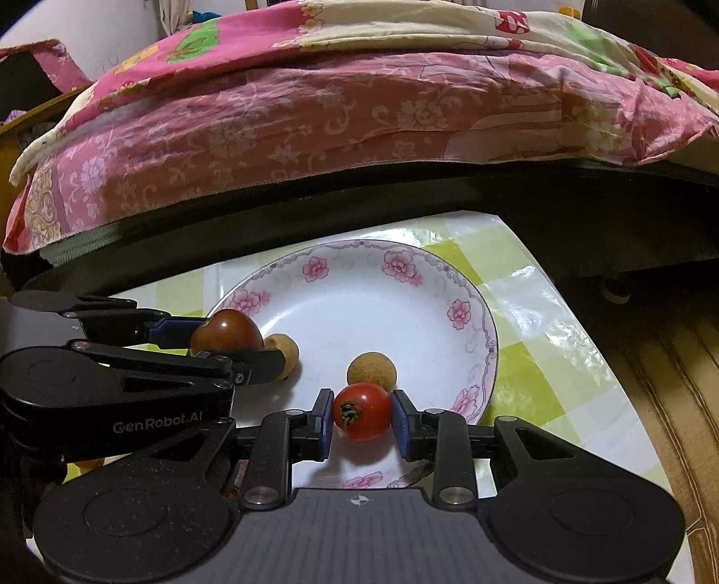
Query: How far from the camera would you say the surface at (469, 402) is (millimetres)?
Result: ~144 millimetres.
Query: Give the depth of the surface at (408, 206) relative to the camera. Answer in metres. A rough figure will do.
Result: ~0.29 metres.
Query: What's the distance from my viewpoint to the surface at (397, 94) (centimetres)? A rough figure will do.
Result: ~23 centimetres.
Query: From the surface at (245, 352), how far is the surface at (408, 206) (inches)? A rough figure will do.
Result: ~8 inches.
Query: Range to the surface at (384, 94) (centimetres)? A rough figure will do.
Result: ~23 centimetres.
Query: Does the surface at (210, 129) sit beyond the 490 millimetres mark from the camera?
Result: No.
